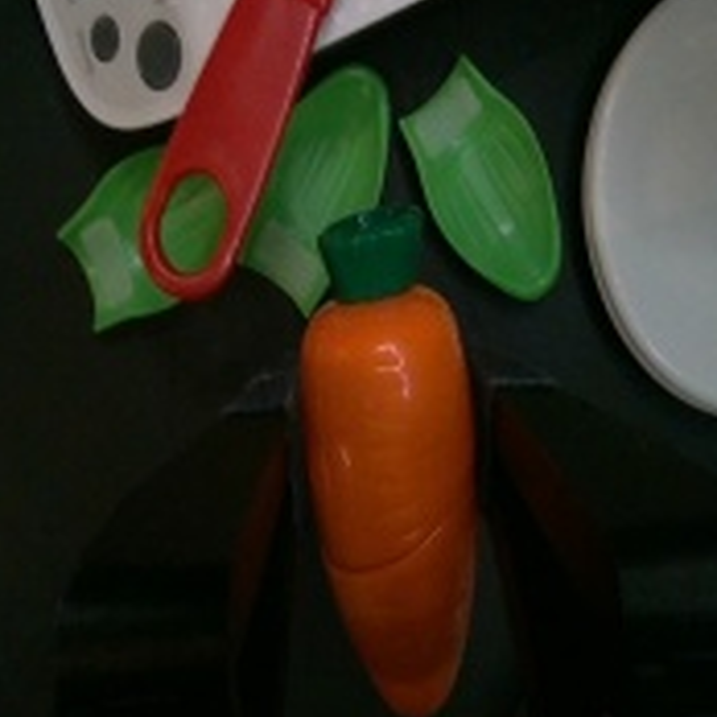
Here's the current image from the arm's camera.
the surface at x=451, y=389 depth (m) ... 0.114
the surface at x=418, y=500 distance to camera (m) ... 0.110
farther one between the surface at x=241, y=154 and the surface at x=603, y=162 ... surface at x=603, y=162
nearer of the surface at x=154, y=216 and the surface at x=500, y=694 ... surface at x=154, y=216
